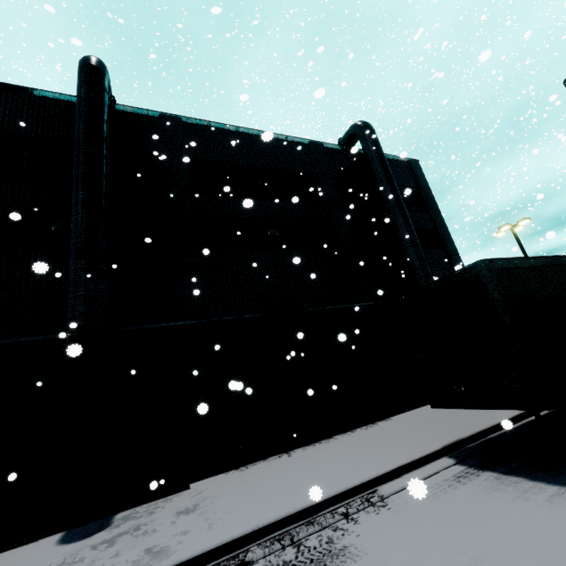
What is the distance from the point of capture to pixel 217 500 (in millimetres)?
6653

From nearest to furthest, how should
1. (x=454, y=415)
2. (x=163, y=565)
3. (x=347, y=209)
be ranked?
1. (x=163, y=565)
2. (x=454, y=415)
3. (x=347, y=209)

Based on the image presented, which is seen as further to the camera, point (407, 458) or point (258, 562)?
point (407, 458)

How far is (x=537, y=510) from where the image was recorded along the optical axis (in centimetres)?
425

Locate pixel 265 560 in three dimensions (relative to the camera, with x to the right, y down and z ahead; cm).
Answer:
(-28, 431, 446)

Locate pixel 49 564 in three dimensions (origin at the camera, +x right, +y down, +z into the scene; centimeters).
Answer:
(-431, 518, 528)

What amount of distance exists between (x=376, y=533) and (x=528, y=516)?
220 centimetres

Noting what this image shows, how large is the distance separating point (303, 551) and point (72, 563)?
4.22m

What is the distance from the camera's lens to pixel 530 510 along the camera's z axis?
169 inches

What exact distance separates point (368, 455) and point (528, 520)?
3849mm

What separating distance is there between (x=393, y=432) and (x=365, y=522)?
5.00 metres

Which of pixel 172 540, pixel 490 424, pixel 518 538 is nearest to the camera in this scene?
pixel 518 538

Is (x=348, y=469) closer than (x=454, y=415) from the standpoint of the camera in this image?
Yes

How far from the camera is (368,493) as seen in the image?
19.1 feet

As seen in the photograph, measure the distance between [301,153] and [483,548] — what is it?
16.6 meters

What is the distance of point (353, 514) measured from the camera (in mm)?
5261

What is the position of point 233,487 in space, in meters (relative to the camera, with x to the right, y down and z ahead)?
(-1.26, 5.22, 7.34)

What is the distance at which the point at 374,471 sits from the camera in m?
6.24

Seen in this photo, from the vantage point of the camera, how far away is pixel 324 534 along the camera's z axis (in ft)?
15.8

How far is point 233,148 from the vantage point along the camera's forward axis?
14364mm

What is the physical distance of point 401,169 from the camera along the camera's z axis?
19396mm

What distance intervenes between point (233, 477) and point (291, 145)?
15.6 metres

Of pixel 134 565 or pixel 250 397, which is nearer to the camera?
pixel 134 565
